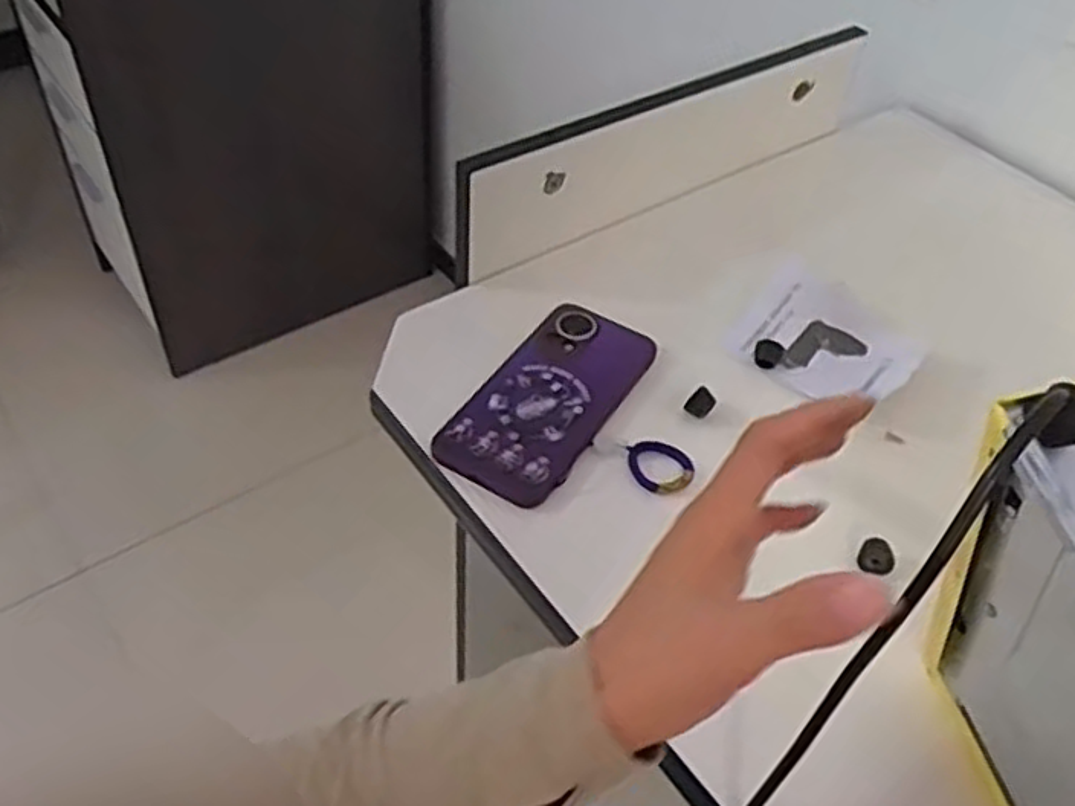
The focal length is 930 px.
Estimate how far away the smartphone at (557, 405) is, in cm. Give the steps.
Edges: (604, 317), (479, 485)
Actual size across the line of sight ≈ 13.2 cm
Size in pixels = √((604 - 479)² + (485 - 317)²) = 209 px
Depth = focal length · actual size / size in pixels = 930 · 13.2 / 209 = 58.7 cm
